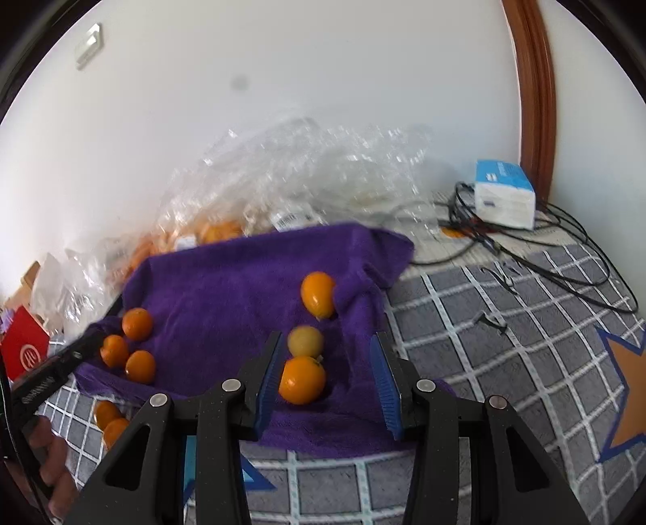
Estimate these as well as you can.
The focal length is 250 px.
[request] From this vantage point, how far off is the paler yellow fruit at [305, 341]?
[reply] 16.9cm
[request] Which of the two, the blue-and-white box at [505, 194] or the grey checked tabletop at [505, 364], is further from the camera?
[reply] the blue-and-white box
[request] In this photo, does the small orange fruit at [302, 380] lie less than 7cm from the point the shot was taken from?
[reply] no
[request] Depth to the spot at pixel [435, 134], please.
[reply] 34.1cm
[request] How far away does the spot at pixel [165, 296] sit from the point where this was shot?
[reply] 28.1cm
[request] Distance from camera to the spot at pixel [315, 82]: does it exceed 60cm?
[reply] no
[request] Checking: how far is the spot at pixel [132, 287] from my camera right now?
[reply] 27.4cm
